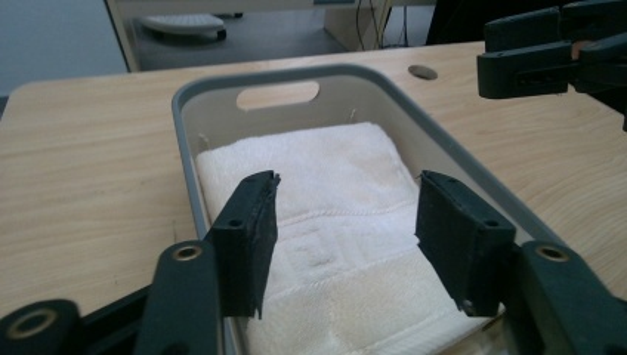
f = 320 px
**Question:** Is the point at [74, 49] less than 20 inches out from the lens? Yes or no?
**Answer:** No.

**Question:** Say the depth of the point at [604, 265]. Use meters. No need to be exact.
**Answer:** Roughly 0.29 meters from the viewpoint.

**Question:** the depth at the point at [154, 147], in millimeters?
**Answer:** The depth is 332 millimeters.

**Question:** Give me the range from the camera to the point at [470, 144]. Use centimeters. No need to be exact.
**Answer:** Somewhere near 40 centimeters.

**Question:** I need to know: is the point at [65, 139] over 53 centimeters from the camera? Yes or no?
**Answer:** No.

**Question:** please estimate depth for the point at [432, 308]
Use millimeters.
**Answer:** It's 184 millimeters away.

